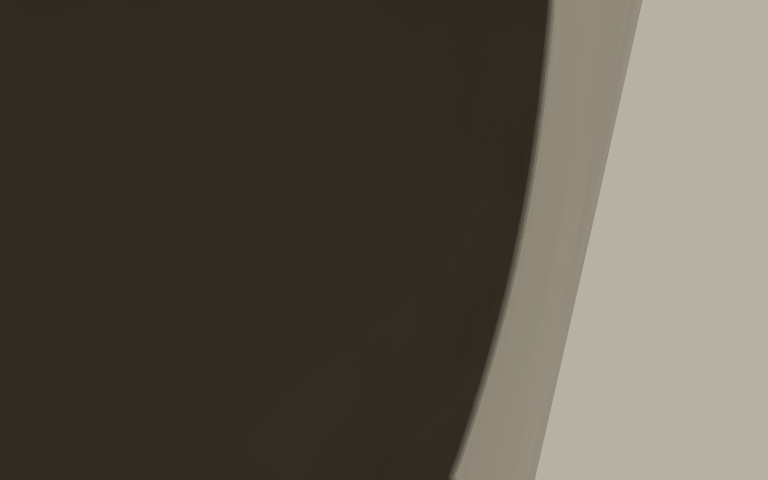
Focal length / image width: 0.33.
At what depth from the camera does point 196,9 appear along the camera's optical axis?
0.394 feet

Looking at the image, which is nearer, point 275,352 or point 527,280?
point 527,280

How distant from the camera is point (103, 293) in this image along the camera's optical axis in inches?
4.43

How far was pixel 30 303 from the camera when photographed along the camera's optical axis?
9.8 cm

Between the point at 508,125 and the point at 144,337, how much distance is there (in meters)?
0.564

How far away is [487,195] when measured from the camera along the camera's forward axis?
475mm

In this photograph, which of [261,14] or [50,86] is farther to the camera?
[261,14]

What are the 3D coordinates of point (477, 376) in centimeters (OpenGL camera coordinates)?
(22.4, -32.6, -65.4)

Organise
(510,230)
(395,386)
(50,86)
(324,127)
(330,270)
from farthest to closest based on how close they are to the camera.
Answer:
(510,230) > (395,386) > (330,270) > (324,127) > (50,86)

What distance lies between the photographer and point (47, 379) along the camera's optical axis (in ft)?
0.343

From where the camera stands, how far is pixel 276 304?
0.586 feet

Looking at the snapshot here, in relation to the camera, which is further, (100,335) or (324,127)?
(324,127)

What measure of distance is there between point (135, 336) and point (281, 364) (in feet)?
0.294

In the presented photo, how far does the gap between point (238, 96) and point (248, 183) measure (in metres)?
0.043

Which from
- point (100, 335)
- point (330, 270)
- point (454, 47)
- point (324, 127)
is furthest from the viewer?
point (454, 47)

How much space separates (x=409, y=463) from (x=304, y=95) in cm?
49.6

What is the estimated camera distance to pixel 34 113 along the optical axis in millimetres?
91

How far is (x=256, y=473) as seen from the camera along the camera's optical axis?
0.623ft

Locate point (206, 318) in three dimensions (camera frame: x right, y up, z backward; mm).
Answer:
(-95, -42, -146)

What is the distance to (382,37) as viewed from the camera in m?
0.211

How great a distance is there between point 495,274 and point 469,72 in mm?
424

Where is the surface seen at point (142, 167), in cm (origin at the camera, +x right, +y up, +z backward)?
(-10.2, 3.1, -11.5)

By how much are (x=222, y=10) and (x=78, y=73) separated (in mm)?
66
